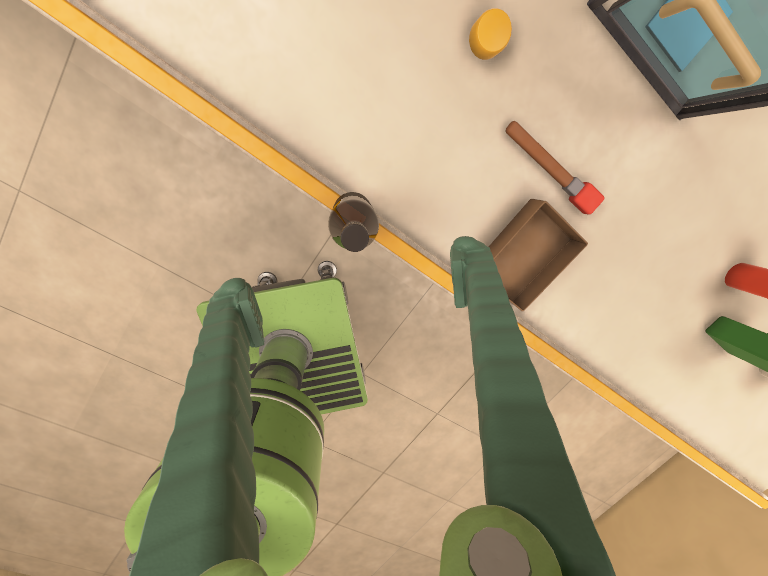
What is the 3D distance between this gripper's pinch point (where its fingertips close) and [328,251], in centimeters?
140.3

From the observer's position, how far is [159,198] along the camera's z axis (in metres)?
1.433

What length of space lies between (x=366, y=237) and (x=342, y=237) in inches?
1.12

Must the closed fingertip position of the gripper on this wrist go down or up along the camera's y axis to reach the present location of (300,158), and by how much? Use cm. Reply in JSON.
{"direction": "up", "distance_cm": 24.7}

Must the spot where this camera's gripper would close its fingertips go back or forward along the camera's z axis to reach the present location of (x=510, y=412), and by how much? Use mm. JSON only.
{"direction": "back", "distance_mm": 152}

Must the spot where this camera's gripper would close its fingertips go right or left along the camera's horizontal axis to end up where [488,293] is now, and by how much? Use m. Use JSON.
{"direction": "right", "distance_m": 0.070}

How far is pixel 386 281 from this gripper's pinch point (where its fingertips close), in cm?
145.8

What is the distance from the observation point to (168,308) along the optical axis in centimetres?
161.9

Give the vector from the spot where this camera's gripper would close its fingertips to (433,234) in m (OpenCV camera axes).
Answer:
(0.130, -0.113, 0.457)

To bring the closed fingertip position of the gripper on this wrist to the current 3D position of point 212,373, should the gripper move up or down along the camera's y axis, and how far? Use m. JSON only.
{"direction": "down", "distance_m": 0.037}

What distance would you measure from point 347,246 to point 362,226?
3.0 centimetres

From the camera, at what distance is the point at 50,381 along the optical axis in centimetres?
169.5

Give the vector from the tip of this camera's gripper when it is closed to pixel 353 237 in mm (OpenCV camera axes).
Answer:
(-15, -56, 140)

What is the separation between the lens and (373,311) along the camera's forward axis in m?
1.745

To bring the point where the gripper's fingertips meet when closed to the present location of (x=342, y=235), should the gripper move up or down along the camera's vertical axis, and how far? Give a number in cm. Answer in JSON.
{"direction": "up", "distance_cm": 5.8}

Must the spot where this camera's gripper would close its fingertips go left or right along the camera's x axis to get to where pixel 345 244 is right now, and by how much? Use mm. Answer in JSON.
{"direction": "left", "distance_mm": 25}

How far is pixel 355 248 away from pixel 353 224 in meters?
0.029

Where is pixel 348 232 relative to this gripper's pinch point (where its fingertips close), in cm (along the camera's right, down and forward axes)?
(-2.1, -6.1, 13.7)

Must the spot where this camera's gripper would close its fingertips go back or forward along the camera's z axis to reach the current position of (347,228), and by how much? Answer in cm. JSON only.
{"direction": "forward", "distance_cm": 13.6}

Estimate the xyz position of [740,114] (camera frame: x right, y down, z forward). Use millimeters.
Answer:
(755, -368, 666)
